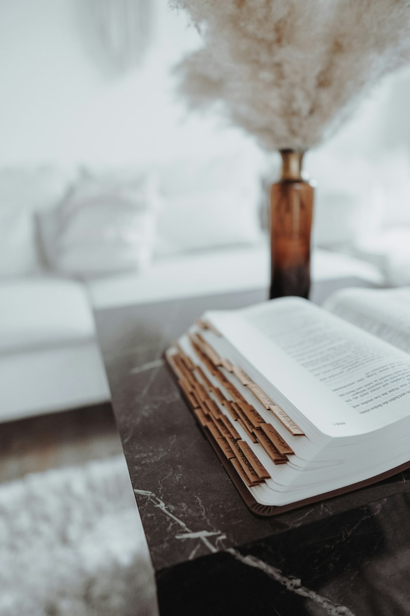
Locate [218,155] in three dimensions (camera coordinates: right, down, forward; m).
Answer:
(0.06, -0.74, 2.11)

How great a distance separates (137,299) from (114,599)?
0.86 m

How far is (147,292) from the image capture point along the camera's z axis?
1.53 m

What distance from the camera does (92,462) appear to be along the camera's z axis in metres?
1.32

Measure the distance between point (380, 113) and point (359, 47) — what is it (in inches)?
95.6

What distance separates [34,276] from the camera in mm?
1818

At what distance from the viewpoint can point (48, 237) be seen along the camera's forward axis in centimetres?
183

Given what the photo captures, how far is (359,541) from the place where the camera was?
46 cm

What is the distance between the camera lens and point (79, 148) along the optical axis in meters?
2.27

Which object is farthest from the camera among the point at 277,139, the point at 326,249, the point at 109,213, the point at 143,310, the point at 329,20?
the point at 326,249

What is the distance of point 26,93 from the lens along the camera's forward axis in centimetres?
211

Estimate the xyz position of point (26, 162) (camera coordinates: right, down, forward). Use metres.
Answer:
(-0.88, -0.72, 2.15)

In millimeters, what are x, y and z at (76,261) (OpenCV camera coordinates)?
(-508, -182, 1718)

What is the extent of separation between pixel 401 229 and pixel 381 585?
2013 mm

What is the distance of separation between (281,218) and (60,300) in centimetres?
91

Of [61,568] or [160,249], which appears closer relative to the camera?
[61,568]

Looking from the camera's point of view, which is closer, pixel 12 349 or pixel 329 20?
pixel 329 20

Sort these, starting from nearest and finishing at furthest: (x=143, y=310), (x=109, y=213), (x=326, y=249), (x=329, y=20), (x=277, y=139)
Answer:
(x=329, y=20) → (x=277, y=139) → (x=143, y=310) → (x=109, y=213) → (x=326, y=249)

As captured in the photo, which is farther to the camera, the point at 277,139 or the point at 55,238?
the point at 55,238

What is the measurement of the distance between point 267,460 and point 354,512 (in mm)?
99

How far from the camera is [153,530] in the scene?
1.42 feet

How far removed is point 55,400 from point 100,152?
143cm

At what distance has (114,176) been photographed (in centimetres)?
186
